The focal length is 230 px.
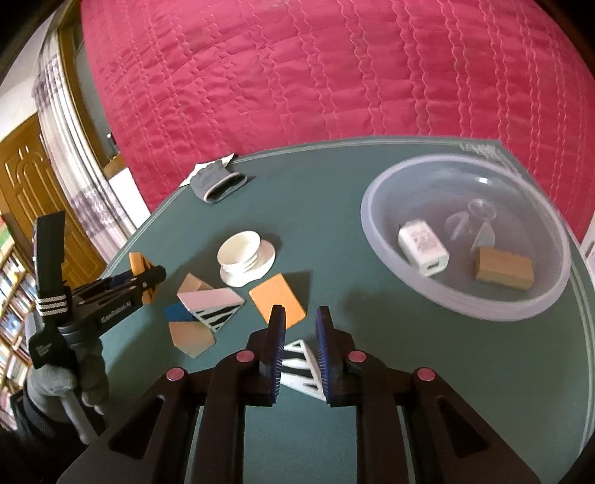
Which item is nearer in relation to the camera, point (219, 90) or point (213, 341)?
point (213, 341)

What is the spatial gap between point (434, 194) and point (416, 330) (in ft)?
0.555

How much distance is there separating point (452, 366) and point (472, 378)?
0.062 ft

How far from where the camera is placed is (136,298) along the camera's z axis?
0.154 metres

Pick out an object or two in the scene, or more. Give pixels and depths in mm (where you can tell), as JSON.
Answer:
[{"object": "striped wedge", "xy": [299, 366], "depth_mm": 121}, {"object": "white adapter", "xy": [422, 247], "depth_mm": 164}, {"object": "clear bowl", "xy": [376, 238]}, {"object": "orange wedge", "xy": [277, 299]}, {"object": "tan block", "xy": [503, 268]}]

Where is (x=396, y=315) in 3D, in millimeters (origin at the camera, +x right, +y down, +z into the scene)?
(73, 48, 155)

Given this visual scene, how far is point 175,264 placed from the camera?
0.284 m

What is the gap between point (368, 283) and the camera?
0.183 metres

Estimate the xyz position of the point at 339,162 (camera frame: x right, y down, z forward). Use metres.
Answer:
(0.069, -0.149, 0.359)

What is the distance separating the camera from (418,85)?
12.16 inches

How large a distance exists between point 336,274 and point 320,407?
0.369 ft

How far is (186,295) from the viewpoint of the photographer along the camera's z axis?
6.97 inches

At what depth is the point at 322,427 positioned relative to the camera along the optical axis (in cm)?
11.3

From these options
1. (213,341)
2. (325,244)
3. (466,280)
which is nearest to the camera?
(466,280)

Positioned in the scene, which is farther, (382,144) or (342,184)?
(382,144)

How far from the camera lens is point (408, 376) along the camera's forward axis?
0.066 meters

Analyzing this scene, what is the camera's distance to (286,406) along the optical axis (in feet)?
0.426

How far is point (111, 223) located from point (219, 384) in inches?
84.81
